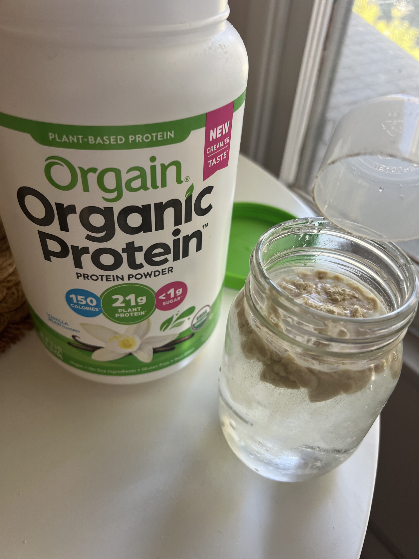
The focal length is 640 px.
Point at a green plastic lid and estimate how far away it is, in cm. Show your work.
Location: (247, 236)
Endpoints: (226, 285), (263, 204)
Apparent span = √((263 − 226)² + (285 − 204)²) = 89 px
True span ≈ 6.5 cm
Depth = focal length × true span ÷ apparent span = 640 × 6.5 ÷ 89 = 46.7 cm
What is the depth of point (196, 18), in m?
0.237
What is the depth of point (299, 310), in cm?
25.5
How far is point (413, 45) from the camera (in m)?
0.448
